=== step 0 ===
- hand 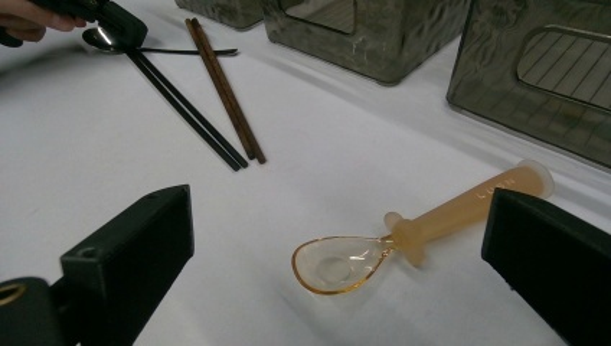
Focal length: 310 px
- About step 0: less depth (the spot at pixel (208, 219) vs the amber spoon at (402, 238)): The amber spoon at (402, 238).
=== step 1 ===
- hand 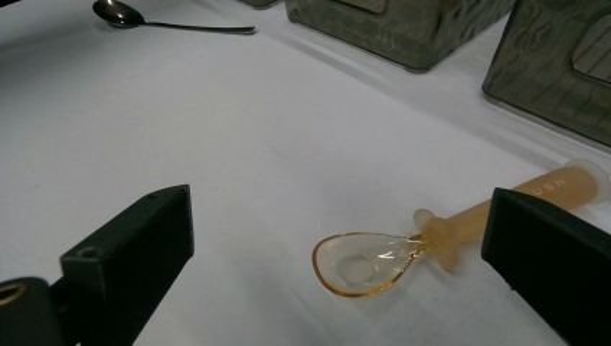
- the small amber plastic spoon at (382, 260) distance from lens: 131 mm.
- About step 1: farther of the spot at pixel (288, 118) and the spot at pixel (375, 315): The spot at pixel (288, 118).
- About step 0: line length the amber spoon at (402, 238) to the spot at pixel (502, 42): 116 mm.
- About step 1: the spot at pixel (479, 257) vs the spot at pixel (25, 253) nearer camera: The spot at pixel (479, 257).
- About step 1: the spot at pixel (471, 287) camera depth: 122 mm.
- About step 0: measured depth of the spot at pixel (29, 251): 177 mm.
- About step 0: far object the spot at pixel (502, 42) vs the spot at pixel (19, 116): The spot at pixel (19, 116).
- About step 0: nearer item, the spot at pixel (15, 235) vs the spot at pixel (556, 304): The spot at pixel (556, 304).
